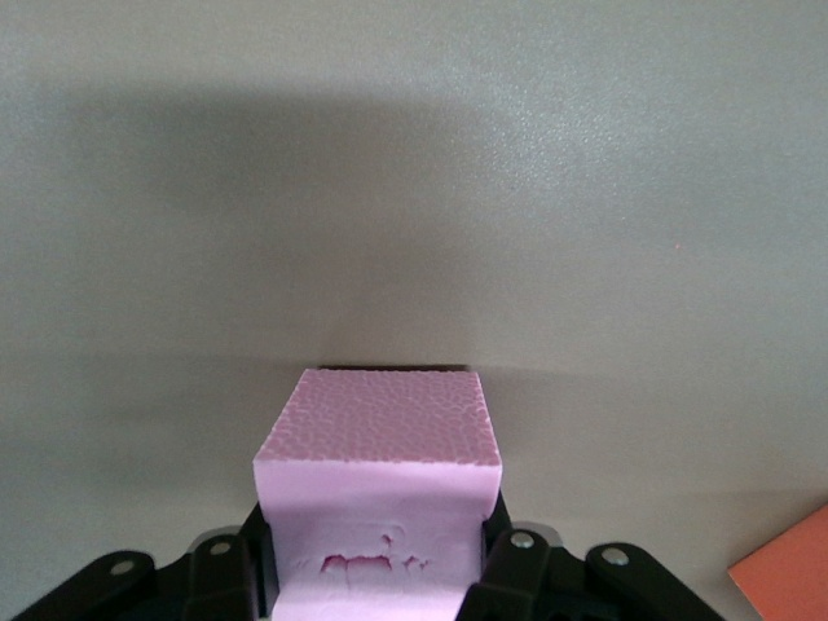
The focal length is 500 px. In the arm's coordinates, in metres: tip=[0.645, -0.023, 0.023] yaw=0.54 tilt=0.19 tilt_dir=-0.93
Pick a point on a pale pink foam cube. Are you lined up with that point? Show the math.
Pale pink foam cube: at (378, 466)
Spot straight below the gripper: (384, 494)
Gap right in the image ≈ 0.001 m
Gap up in the image ≈ 0.034 m
Image right, in the arm's axes = (cos(yaw), sin(yaw)) = (cos(0.54), sin(0.54)) = (0.858, 0.514)
Image up, in the arm's axes = (-sin(yaw), cos(yaw)) = (-0.514, 0.858)
Move = gap right × image right + gap up × image up = 0.001 × (0.858, 0.514) + 0.034 × (-0.514, 0.858) = (-0.017, 0.030) m
Goal = tip + move = (0.645, -0.023) + (-0.017, 0.030) = (0.628, 0.007) m
Distance to move = √((-0.017)² + 0.030²) = 0.034 m
Lined up (within 0.02 m)? 0.034 ≥ 0.02, so no
